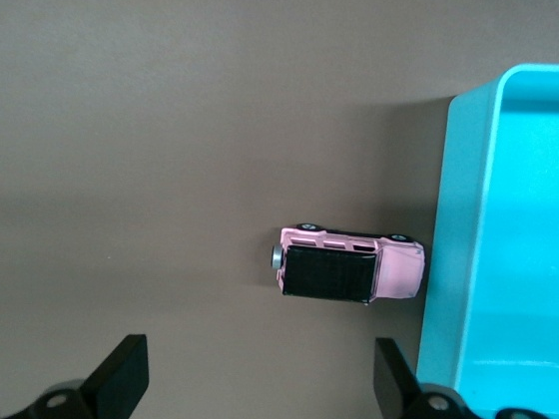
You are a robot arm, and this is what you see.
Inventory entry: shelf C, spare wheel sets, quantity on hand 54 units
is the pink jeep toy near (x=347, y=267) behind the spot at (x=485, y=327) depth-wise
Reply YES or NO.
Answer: NO
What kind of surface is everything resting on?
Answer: Everything rests on a plain, smooth, greyish-beige surface.
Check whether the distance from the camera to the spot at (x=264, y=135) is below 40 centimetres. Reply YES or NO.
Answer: YES
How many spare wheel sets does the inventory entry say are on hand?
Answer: The entry lists 54 units on hand.
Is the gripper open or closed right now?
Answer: It's open
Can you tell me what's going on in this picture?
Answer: A pink toy car with a black roof sits beside a bright blue container, with black gripper fingers showing at the bottom edge.
